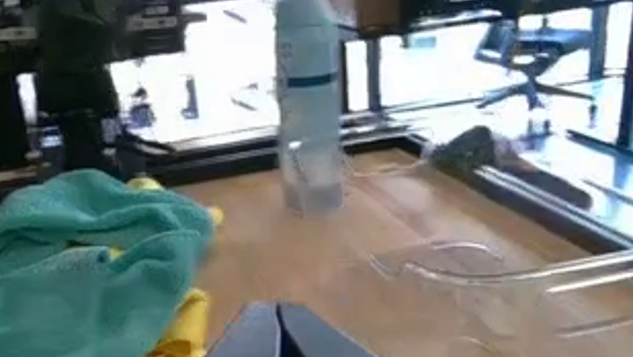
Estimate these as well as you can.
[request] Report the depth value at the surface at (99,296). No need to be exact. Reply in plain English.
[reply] From the look of it, the surface at (99,296) is 341 mm from the camera.
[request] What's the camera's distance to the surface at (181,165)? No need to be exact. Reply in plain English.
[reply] The distance between the lens and the surface at (181,165) is 769 mm.
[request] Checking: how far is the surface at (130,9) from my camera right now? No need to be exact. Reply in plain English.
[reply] Looking through the camera, the surface at (130,9) is about 573 mm away.
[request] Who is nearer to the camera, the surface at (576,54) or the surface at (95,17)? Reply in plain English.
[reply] Of the surface at (576,54) and the surface at (95,17), nearest the camera position is the surface at (95,17).
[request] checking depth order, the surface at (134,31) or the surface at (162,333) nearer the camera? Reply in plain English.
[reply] Between the surface at (134,31) and the surface at (162,333), the one that comes first in depth is the surface at (162,333).
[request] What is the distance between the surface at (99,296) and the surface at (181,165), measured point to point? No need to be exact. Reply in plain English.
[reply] The distance of the surface at (99,296) from the surface at (181,165) is about 437 mm.
